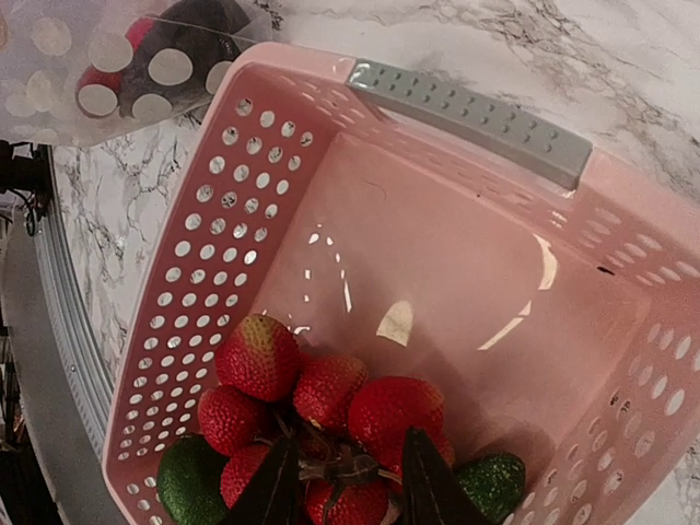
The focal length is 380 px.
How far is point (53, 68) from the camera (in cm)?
16.0
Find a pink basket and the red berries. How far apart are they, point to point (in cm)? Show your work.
Pink basket: pixel (219, 219), depth ≈ 18.4 cm
Red berries: pixel (263, 354), depth ≈ 15.5 cm
Difference across the image ≈ 6.7 cm
Depth difference = 18.4 - 15.5 = 2.9 cm
Straight-line distance = √(difference across the image² + depth difference²) = √(6.7² + 2.9²) = 7.3 cm
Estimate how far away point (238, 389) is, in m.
0.16
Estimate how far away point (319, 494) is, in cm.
13.4
